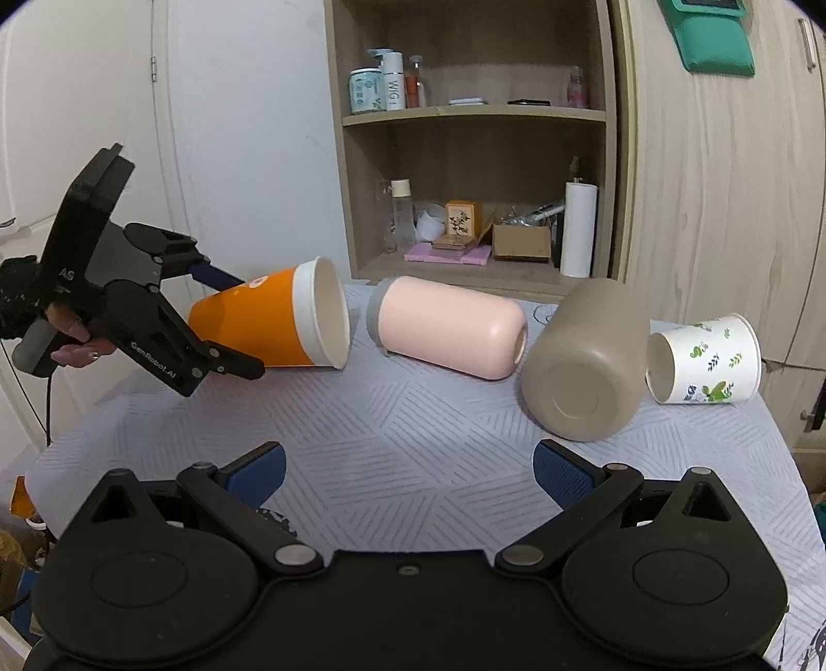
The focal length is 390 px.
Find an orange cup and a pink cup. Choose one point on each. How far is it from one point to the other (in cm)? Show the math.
Orange cup: at (258, 325), depth: about 26.8 cm
Pink cup: at (449, 328), depth: about 27.0 cm
Difference across the image: about 13.9 cm
Depth difference = 27.0 - 26.8 = 0.2 cm
Straight-line distance = sqrt(difference across the image^2 + depth difference^2) = sqrt(13.9^2 + 0.2^2) = 13.9 cm
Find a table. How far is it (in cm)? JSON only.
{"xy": [413, 424], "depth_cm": 25.0}
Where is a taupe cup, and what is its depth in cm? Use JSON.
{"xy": [584, 361], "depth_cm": 19.0}
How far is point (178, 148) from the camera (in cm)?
110.1
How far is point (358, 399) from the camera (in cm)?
27.5
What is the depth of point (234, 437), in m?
0.243
